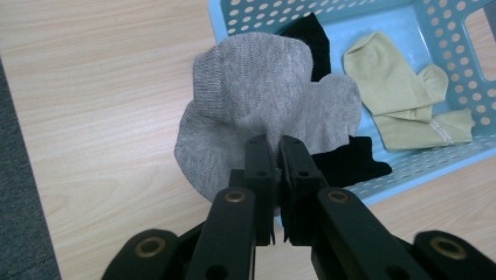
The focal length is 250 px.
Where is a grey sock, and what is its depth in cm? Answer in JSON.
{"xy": [252, 110], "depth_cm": 11.4}
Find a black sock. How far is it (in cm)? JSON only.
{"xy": [350, 165], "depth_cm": 27.9}
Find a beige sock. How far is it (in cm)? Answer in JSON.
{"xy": [404, 88], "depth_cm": 31.0}
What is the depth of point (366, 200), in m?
0.213
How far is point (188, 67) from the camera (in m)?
0.282
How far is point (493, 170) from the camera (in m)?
0.335
